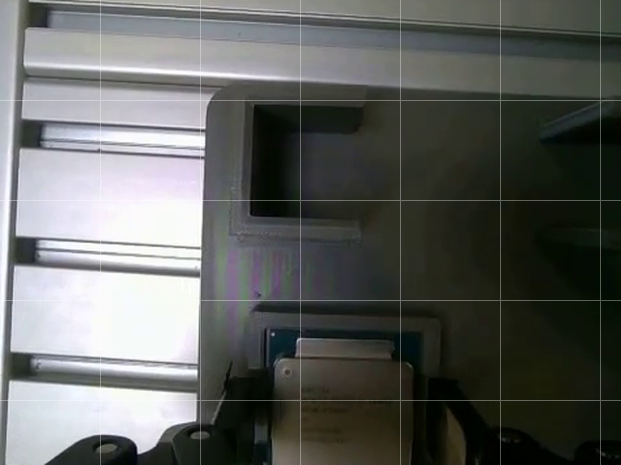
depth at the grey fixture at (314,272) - 16.6 centimeters
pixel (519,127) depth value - 16.7 centimeters
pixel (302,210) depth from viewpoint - 16.6 centimeters
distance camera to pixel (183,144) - 17.3 centimeters
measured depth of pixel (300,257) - 16.6 centimeters
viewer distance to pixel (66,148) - 17.4 centimeters
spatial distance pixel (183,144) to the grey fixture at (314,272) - 6.1 centimeters
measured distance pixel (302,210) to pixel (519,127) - 7.5 centimeters
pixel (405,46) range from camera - 17.3 centimeters
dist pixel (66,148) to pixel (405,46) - 12.0 centimeters
